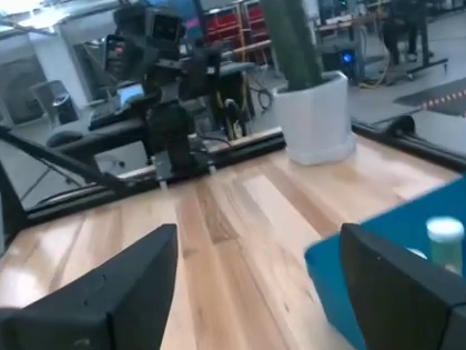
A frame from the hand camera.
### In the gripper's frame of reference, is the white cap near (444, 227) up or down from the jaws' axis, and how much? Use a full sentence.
The gripper's vertical error to the white cap near (444, 227), expressed in its own frame, is 9.3 cm down.

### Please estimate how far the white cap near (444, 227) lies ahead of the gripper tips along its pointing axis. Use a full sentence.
The forward distance from the fingertips along the tool axis to the white cap near (444, 227) is 17.3 cm.

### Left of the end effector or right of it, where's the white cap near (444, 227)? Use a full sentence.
The white cap near (444, 227) is positioned to the gripper's right.

